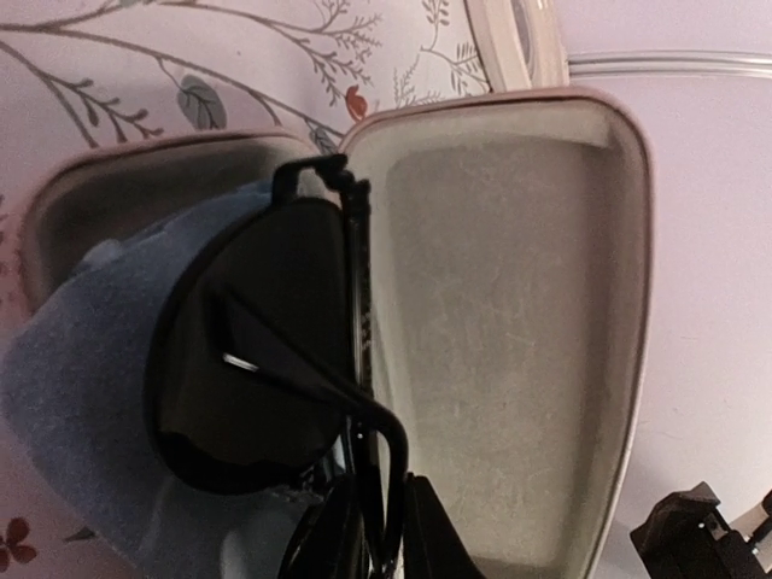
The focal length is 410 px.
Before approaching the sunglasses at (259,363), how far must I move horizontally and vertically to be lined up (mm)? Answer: left: 23 millimeters, then up: 42 millimeters
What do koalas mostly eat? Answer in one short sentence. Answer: Koalas mostly eat eucalyptus leaves.
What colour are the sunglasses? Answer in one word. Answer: Black
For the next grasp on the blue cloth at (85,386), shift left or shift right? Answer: left
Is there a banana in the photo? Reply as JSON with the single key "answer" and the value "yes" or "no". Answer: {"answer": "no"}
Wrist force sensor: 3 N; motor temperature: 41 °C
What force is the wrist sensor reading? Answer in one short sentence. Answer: The wrist force sensor reads 3 N.
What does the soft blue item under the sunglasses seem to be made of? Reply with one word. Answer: Fabric
